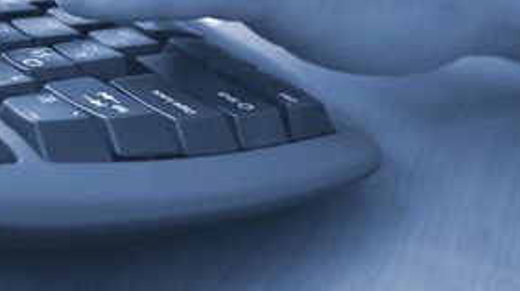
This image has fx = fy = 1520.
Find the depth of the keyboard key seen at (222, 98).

35.2 cm.

